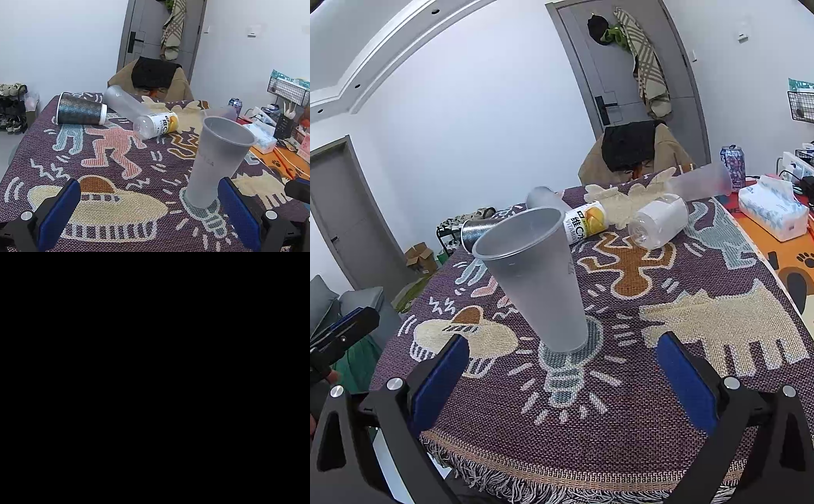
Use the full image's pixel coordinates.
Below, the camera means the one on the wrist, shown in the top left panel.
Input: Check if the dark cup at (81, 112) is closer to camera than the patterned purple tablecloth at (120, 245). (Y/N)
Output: N
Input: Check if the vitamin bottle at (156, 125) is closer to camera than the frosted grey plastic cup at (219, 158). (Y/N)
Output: N
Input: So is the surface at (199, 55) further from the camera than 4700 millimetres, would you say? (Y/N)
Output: N
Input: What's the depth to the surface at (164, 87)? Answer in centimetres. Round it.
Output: 114 centimetres.
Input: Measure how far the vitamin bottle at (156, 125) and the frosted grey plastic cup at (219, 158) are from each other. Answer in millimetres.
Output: About 246 millimetres.
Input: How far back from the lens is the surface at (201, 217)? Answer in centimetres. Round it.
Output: It's about 26 centimetres away.
